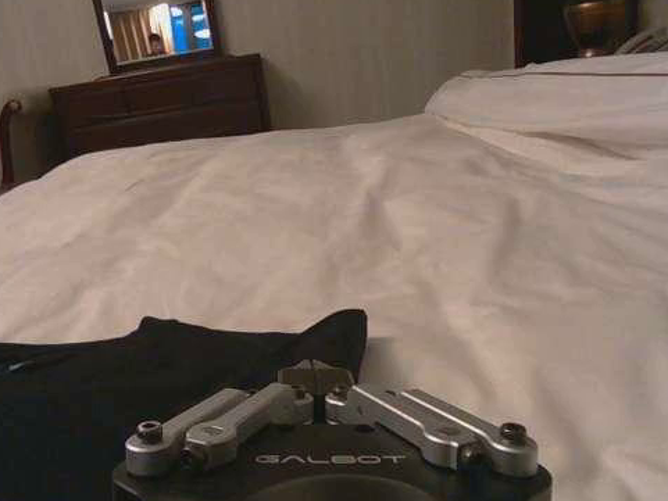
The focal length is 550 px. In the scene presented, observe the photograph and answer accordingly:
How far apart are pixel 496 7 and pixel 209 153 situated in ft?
8.60

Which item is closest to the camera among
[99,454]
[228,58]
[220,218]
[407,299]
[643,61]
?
[99,454]

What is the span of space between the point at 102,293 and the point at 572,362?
371 mm

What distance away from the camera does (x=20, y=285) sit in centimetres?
49.2

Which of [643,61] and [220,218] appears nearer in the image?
[220,218]

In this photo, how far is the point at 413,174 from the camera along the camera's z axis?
0.69 metres

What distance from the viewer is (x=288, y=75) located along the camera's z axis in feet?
10.41

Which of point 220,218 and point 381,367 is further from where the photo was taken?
point 220,218

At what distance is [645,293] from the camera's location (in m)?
0.37

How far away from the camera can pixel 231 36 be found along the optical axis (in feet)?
10.08

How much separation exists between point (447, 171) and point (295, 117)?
2.69 m

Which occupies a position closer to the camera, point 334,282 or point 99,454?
point 99,454

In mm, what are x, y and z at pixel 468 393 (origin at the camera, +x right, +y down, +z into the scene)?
(73, 78, 304)

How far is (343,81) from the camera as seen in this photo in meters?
3.22

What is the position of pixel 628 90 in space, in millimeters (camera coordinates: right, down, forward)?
(393, -215, 766)

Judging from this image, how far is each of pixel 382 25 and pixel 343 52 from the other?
0.26 metres

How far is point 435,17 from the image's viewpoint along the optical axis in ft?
10.39

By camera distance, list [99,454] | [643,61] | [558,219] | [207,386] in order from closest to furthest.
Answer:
[99,454] → [207,386] → [558,219] → [643,61]

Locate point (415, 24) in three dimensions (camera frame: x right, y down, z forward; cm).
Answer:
(46.3, -129.6, 316.6)

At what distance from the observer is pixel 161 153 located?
124.5 centimetres

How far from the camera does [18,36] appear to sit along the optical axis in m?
2.92

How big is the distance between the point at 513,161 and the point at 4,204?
0.90 metres

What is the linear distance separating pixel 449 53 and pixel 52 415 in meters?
3.29
